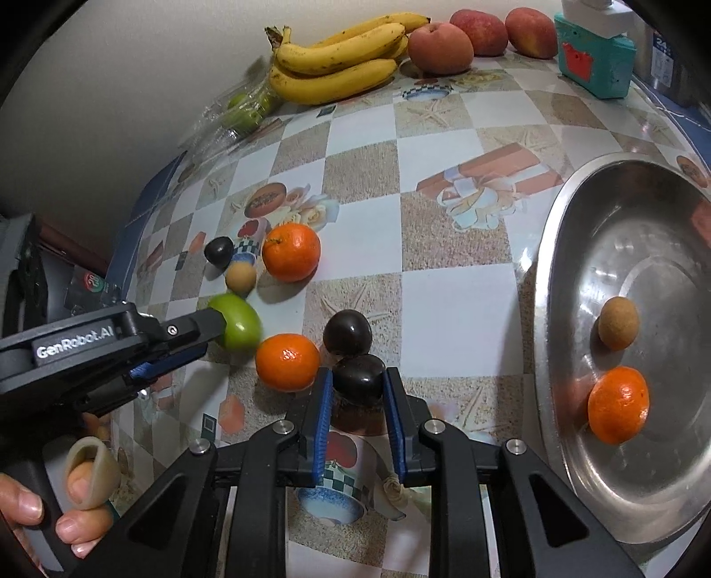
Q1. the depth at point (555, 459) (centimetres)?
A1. That's 7.3 cm.

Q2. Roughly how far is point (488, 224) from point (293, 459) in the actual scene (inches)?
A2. It comes to 6.2 in.

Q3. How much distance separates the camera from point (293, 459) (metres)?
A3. Looks like 0.066 m.

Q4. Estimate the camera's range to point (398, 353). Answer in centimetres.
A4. Close to 14.7 cm.

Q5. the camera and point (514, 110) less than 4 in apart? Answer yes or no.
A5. No

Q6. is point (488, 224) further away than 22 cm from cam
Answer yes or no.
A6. No

